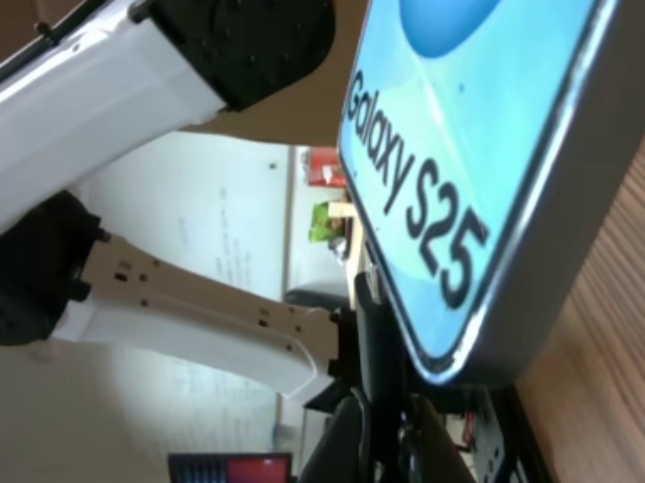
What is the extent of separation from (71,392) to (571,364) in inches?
146.81

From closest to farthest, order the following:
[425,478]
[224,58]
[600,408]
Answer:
[425,478], [224,58], [600,408]

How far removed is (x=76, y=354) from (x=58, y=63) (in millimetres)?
3518

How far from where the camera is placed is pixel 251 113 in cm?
90.4

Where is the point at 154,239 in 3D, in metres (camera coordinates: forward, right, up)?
(3.118, -0.908, 0.013)

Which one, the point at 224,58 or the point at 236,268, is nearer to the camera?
the point at 224,58

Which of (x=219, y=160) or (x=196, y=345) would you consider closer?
(x=196, y=345)

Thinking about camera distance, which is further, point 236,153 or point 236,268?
point 236,268

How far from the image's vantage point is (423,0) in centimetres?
6.5

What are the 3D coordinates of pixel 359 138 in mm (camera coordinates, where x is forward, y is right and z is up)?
(85, 6, 16)

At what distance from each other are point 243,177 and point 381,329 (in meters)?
2.894

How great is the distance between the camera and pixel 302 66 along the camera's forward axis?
0.226 meters

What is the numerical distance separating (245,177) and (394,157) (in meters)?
2.913

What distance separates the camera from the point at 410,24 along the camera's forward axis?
6.9 cm

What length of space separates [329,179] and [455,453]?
2.363 m

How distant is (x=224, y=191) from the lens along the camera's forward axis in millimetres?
2977

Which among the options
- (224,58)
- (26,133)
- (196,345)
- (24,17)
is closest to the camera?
(224,58)

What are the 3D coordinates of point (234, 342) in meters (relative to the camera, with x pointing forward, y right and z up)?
(0.412, -0.062, -0.073)

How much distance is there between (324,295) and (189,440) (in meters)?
1.436

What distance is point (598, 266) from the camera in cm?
32.3

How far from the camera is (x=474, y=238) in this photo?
4.5 centimetres

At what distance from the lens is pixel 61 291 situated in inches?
14.22

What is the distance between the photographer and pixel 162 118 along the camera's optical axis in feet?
0.832
